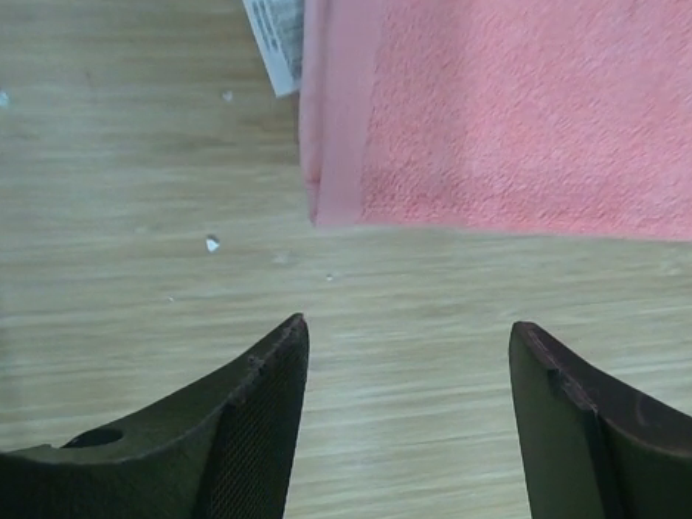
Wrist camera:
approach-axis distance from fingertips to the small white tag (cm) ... 9.2
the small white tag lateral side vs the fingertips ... left
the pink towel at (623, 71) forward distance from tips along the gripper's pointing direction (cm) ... 8.9
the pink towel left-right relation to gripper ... right
